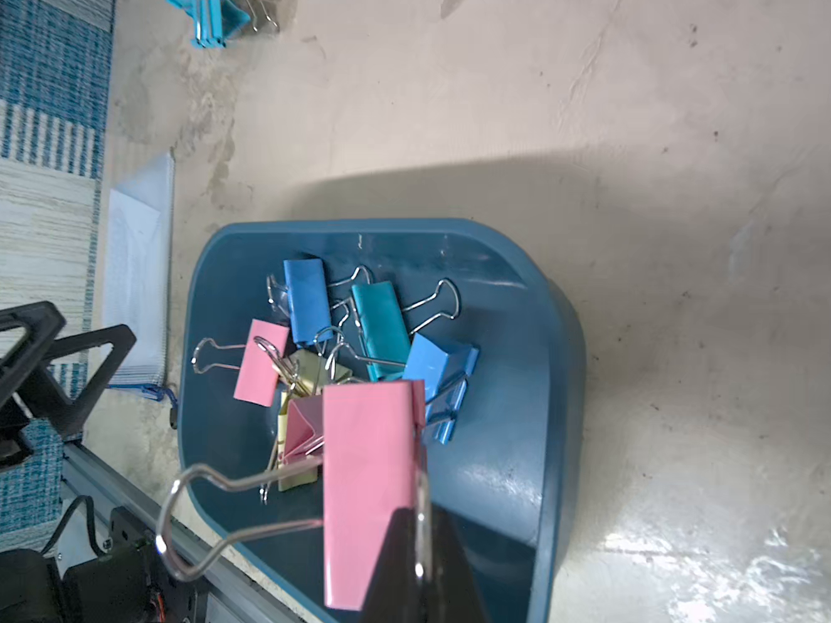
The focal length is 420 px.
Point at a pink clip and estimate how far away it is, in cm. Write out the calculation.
Pixel: (371, 413)
Edge pixels: (323, 495), (413, 495)
Size in the image = 413 − 323 = 90 px
Real size ≈ 2.3 cm
Depth = focal length × real size ÷ size in the image = 420 × 2.3 ÷ 90 = 10.7 cm
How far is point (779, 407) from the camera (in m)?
0.148
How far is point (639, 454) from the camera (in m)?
0.174
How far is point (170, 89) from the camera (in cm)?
46.5
